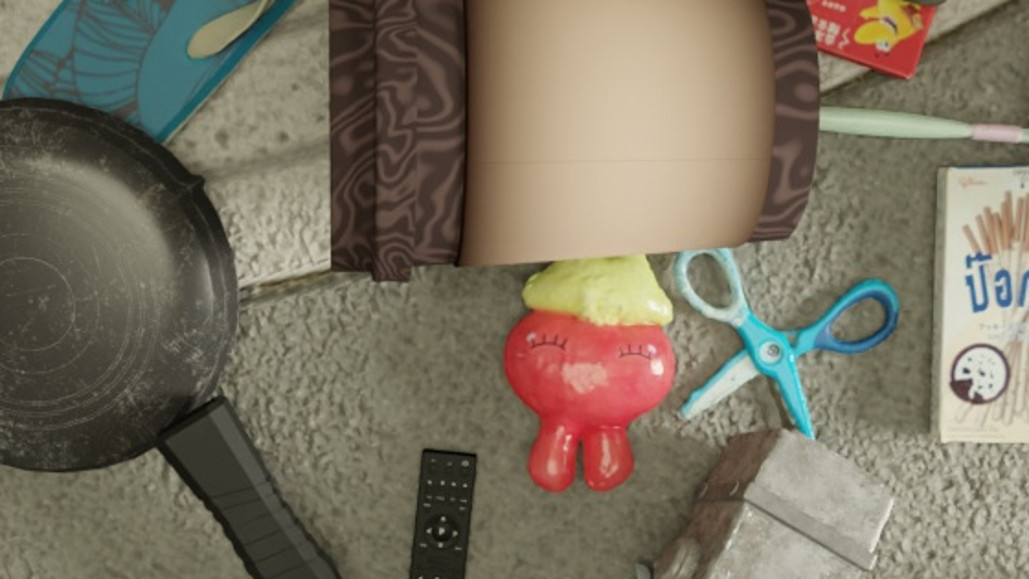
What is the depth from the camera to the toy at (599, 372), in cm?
89.8
